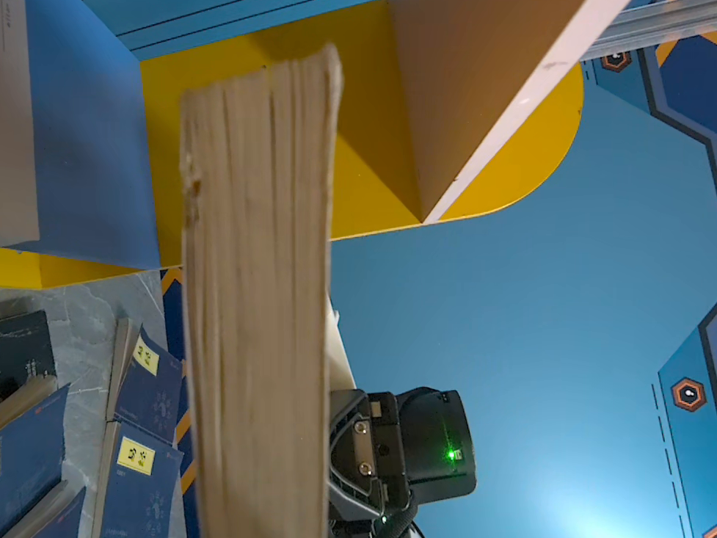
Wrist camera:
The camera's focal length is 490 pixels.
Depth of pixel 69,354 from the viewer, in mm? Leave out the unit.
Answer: 507
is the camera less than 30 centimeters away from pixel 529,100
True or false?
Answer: True
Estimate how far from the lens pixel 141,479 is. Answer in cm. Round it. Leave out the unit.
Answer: 61
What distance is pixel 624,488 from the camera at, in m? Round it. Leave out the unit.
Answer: 0.83
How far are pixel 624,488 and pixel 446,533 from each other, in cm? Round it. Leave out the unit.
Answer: 27
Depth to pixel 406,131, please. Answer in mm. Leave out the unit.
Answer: 460
